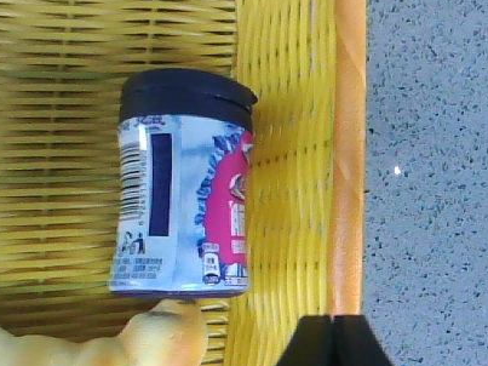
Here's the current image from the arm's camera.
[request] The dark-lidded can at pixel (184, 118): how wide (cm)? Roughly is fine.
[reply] 4 centimeters.
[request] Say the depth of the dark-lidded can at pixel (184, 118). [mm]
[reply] 206 millimeters.
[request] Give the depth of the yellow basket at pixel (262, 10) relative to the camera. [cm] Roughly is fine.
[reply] 25 centimeters.
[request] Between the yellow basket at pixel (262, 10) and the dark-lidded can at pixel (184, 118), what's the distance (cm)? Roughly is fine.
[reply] 7 centimeters.
